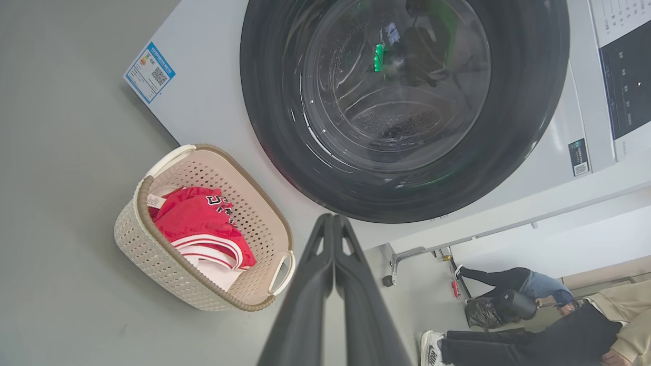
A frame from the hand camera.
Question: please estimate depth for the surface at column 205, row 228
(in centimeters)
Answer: approx. 40.6 centimeters

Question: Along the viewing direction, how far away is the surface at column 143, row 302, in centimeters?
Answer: approx. 41.8 centimeters

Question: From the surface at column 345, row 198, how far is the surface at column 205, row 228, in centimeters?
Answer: approx. 22.7 centimeters

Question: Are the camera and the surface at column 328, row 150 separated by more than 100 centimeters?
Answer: no

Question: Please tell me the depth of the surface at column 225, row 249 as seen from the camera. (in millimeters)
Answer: approx. 436 millimeters

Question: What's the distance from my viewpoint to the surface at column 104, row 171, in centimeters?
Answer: approx. 41.4 centimeters

